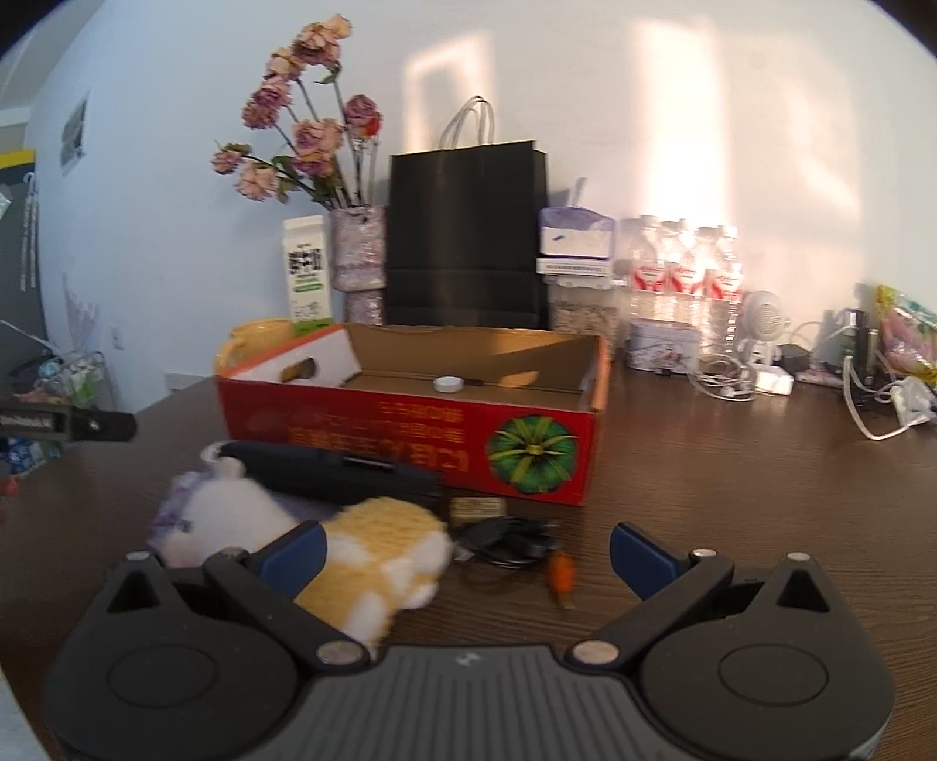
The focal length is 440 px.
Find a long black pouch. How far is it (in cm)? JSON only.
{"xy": [334, 469], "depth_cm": 23.7}
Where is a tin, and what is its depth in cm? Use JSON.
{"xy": [665, 346], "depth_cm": 56.1}
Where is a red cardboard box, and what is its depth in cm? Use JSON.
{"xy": [410, 434], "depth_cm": 30.4}
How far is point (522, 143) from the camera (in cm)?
52.9
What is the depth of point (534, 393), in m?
0.487
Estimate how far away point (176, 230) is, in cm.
97.3
